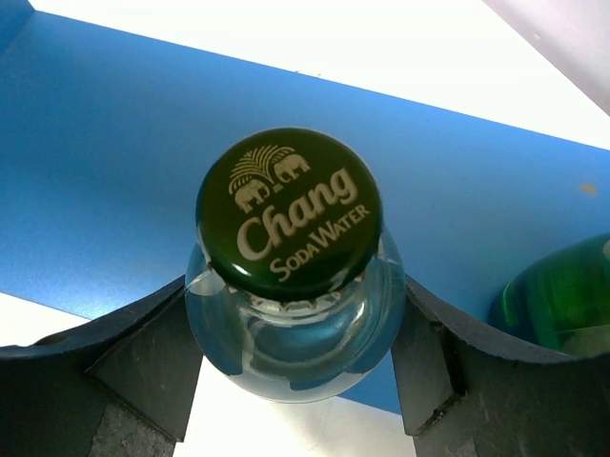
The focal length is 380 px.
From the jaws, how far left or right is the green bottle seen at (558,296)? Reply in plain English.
0.107 m to the right or so.

